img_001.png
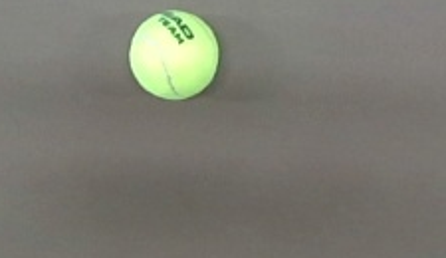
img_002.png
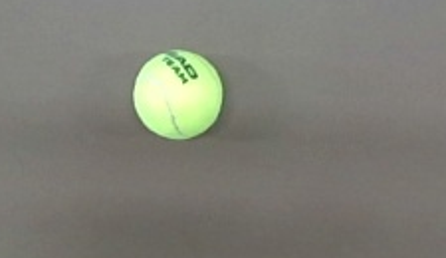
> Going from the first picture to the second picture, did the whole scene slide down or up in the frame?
down
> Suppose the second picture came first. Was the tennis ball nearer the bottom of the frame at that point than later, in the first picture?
yes
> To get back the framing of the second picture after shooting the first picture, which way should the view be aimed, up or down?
up
